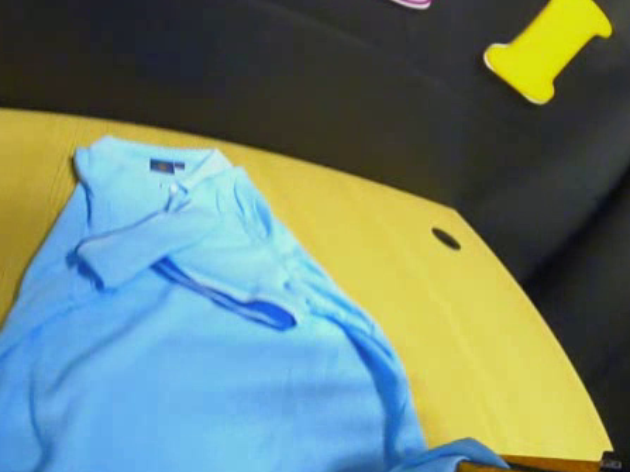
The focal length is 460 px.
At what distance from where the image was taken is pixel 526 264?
0.946m

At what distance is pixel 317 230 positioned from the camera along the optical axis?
0.500 meters

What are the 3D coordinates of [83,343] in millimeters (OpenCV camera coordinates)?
(-133, 69, 233)

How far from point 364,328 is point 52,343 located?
0.750 feet

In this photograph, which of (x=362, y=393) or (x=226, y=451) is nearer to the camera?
(x=226, y=451)

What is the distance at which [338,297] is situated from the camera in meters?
0.367

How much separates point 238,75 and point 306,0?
14.5 cm

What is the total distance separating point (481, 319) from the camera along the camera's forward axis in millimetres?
513

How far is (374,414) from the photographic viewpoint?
29.4 cm

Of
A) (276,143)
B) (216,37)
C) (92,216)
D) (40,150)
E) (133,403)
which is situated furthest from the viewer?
(276,143)

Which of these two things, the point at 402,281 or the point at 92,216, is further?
the point at 402,281

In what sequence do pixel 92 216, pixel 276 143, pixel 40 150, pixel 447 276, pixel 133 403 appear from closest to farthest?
pixel 133 403
pixel 92 216
pixel 40 150
pixel 447 276
pixel 276 143

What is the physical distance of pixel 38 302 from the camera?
0.235 m

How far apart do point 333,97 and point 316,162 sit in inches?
5.11

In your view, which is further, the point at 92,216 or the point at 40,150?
the point at 40,150

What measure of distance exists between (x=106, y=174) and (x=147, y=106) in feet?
0.605

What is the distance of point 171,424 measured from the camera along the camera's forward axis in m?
0.216

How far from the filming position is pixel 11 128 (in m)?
0.433

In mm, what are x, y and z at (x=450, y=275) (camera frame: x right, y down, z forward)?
(177, 48, 569)

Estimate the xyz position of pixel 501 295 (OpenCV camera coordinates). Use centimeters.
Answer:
(27.4, 7.7, 61.1)

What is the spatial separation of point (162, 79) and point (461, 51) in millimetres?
416

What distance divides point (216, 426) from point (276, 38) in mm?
476

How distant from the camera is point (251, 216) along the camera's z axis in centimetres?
44.0
